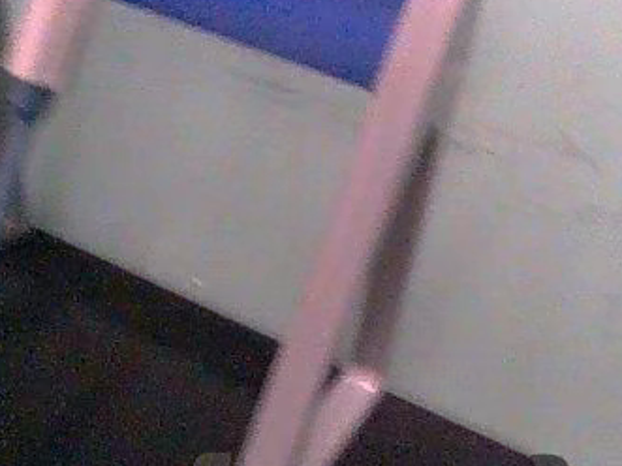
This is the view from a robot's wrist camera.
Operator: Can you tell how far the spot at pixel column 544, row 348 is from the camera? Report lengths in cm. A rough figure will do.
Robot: 43
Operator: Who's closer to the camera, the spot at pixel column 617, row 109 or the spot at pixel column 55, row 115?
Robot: spot at pixel column 617, row 109
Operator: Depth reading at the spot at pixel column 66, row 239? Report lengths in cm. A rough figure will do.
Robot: 55
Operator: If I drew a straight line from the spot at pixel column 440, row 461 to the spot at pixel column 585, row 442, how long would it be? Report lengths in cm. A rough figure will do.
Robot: 9
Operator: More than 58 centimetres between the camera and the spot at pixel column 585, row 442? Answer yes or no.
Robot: No
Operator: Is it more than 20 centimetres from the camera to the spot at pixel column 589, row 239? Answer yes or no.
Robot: Yes
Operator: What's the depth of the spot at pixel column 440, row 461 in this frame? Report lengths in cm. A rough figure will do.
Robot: 42
